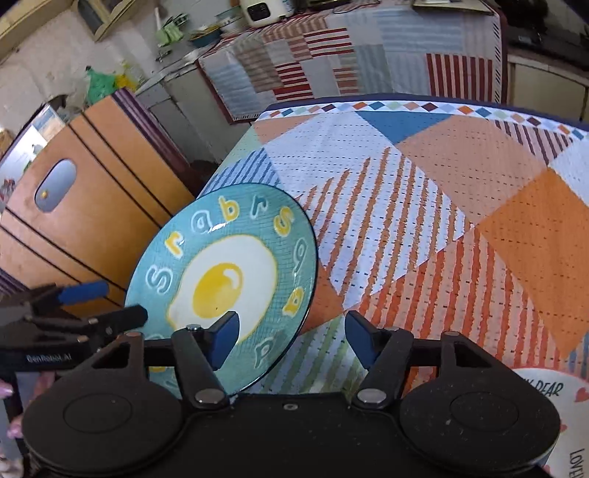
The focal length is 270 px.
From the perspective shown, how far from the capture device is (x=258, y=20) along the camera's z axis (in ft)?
3.021

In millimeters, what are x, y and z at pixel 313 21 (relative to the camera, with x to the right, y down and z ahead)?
(88, -865, 735)

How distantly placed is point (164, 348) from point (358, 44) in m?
1.090

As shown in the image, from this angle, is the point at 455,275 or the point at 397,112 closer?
the point at 455,275

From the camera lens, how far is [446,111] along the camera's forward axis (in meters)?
0.248

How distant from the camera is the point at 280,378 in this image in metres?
0.177

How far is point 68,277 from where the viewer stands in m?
0.350

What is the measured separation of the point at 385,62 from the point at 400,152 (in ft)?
2.785

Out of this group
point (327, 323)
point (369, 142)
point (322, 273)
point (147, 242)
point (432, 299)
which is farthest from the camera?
point (147, 242)

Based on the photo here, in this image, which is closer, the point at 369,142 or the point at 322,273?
the point at 322,273

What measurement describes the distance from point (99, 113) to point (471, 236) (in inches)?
20.76

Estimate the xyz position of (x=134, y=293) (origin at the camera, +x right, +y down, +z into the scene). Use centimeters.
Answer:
(-15.6, 3.8, 24.2)

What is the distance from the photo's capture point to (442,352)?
0.242ft

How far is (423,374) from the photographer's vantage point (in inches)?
5.33

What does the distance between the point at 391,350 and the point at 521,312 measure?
0.132m

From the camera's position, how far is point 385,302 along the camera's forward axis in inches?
6.98

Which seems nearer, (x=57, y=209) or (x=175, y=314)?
(x=175, y=314)

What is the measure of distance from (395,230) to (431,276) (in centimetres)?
4.7

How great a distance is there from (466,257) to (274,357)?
0.148 m

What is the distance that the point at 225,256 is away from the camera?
24.7 cm

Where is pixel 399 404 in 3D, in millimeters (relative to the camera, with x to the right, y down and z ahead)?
(25, 34, 52)

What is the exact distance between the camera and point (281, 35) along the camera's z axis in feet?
2.753

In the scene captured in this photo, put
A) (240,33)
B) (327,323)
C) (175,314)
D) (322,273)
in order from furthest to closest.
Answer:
(240,33) → (175,314) → (322,273) → (327,323)
